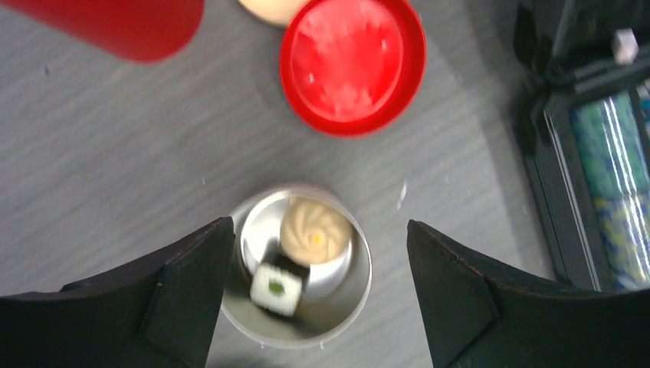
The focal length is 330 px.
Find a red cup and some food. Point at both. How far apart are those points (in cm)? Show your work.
Red cup: pixel (352, 51), depth ≈ 25.9 cm
Food: pixel (316, 228), depth ≈ 25.6 cm
Offset in the image plane ≈ 14.0 cm
Depth offset = 25.9 - 25.6 = 0.3 cm
Total distance = √(offset in the image plane² + depth offset²) = √(14.0² + 0.3²) = 14.0 cm
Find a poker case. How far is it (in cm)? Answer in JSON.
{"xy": [565, 28], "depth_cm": 20.4}
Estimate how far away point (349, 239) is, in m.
0.269
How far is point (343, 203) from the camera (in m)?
0.295
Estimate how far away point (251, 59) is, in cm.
27.9
